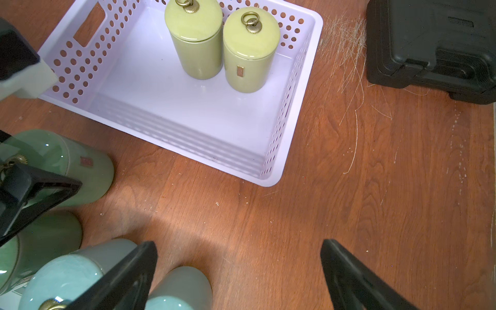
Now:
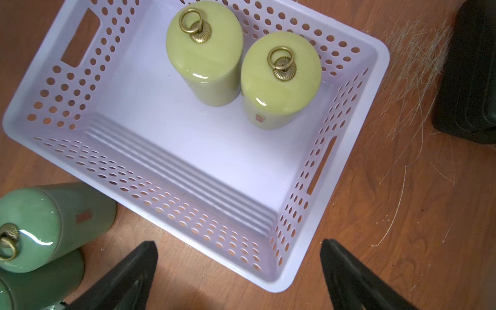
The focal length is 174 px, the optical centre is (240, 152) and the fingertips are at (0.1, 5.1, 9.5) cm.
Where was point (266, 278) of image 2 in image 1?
[261, 178]
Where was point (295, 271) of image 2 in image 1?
[281, 168]
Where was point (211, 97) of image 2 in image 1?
[200, 63]
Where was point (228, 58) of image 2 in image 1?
[212, 24]
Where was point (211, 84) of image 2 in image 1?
[201, 46]
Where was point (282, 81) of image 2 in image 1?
[253, 34]
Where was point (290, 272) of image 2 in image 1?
[277, 170]
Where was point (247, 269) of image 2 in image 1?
[243, 172]
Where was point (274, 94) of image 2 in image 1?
[248, 44]
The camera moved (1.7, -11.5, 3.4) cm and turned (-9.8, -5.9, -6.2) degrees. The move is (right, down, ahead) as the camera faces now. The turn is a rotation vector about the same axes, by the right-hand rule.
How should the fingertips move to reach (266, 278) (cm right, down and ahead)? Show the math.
Match in image 1: (261, 178)
Lens distortion: small
Corrected for the turn = (261, 178) rotated by (9.8, 5.9, 6.2) degrees = (278, 151)
Shift in y = 151 − 278 = -127 px
Pixels from centre = 151 − 152 = -1 px
Depth = (focal length × move down − pixels from centre × move ahead) / shift = (174 × (-11.5) − (-1) × 3.4) / (-127) = (-2001 − (-3.4)) / (-127) = -1997.6 / (-127) = 15.7 cm
Right of the camera ≈ 2.4 cm
Down from the camera ≈ 10.6 cm
From the fingertips = (right, down, depth) − fingertips = (2.4, 10.6, 15.7) − (0.1, 5.1, 9.5) = (2.3, 5.5, 6.2) cm
Is that point where the fingertips would close? no
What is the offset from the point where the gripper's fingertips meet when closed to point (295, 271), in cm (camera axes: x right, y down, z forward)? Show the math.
Match in image 1: (281, 168)
Lens distortion: small
Corrected for the turn = (281, 168) rotated by (9.8, 5.9, 6.2) degrees = (300, 144)
Shift in y = 144 − 271 = -127 px
Pixels from centre = 144 − 152 = -8 px
Depth = (focal length × move down − pixels from centre × move ahead) / shift = (174 × (-11.5) − (-8) × 3.4) / (-127) = (-2001 − (-27.2)) / (-127) = -1973.8 / (-127) = 15.5 cm
Right of the camera ≈ 4.9 cm
Down from the camera ≈ 9.9 cm
From the fingertips = (right, down, depth) − fingertips = (4.9, 9.9, 15.5) − (0.1, 5.1, 9.5) = (4.8, 4.8, 6.0) cm
Is that point where the fingertips would close? no
